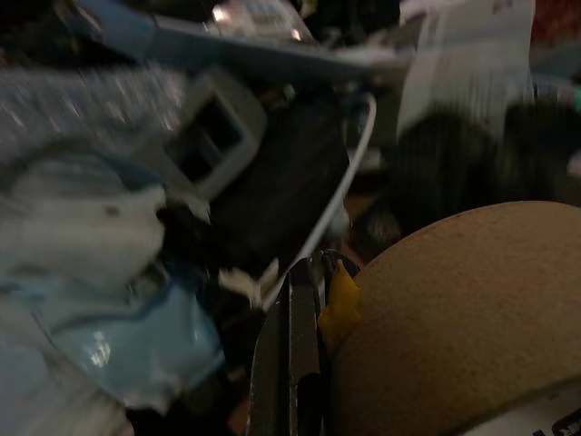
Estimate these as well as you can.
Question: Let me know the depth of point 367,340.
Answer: about 7 cm

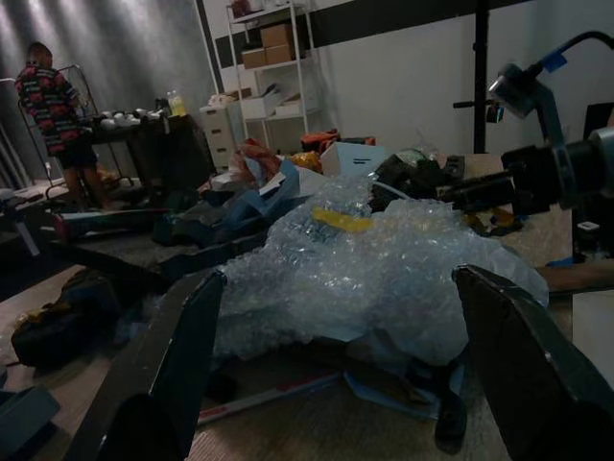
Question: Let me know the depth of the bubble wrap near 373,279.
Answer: about 26 cm

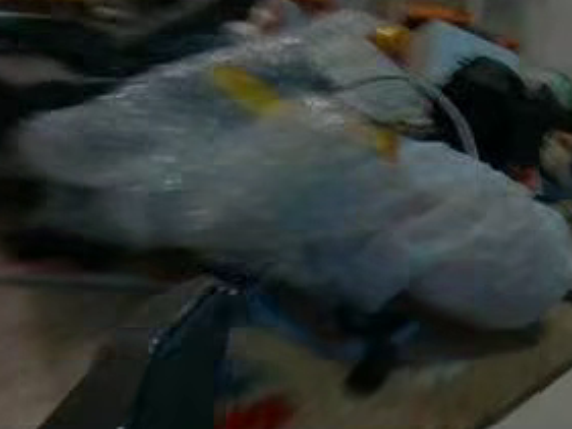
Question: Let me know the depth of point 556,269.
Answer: about 43 cm

